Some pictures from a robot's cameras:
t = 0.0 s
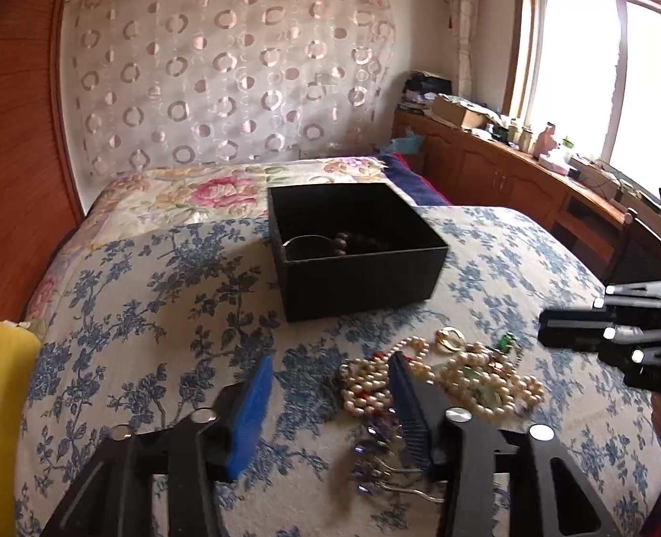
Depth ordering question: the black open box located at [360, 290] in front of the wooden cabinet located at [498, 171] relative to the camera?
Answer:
yes
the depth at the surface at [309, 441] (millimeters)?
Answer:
Looks like 147 millimetres.
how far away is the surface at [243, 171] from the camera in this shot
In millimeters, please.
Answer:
Somewhere near 1239 millimetres.
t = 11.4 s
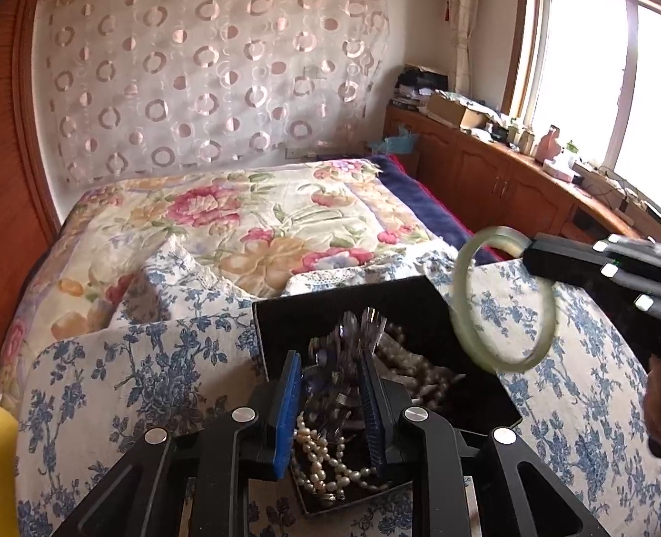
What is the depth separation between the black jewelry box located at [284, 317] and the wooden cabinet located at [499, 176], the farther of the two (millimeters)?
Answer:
I'd say 1089 millimetres.
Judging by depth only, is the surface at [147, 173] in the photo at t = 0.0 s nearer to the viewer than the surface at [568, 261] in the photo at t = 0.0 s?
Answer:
no
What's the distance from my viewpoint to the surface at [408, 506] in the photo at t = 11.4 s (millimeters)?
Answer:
Its depth is about 131 millimetres.
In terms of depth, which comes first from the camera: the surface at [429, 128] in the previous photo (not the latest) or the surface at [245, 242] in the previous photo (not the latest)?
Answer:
That's the surface at [245, 242] in the previous photo (not the latest).
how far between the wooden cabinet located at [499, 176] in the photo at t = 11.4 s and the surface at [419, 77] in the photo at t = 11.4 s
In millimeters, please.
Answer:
About 985 millimetres, straight-line.
